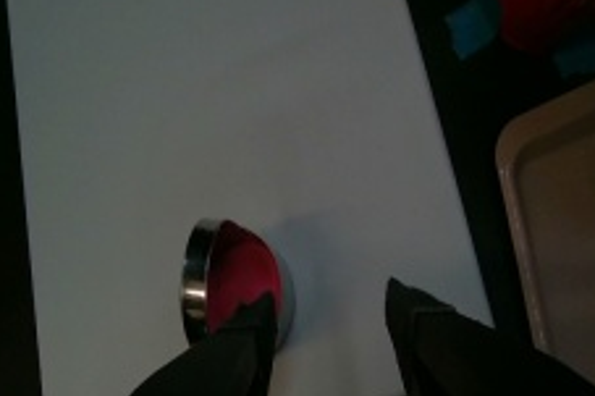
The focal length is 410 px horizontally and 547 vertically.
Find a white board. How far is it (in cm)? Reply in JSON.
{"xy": [211, 111], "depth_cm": 25.7}
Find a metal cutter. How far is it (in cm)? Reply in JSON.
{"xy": [231, 284], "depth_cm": 21.3}
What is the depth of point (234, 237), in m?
0.209
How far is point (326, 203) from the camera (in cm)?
23.6
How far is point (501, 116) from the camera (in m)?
0.228
